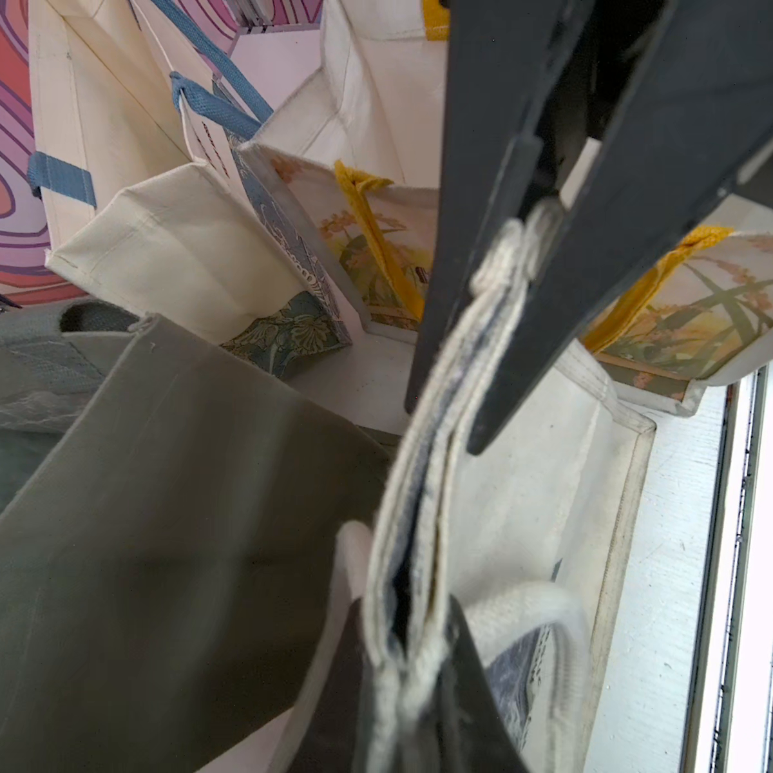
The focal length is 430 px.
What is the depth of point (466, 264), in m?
0.082
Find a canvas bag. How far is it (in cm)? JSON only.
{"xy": [162, 245], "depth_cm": 29.9}
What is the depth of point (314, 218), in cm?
30.2
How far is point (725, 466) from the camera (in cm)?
35.2
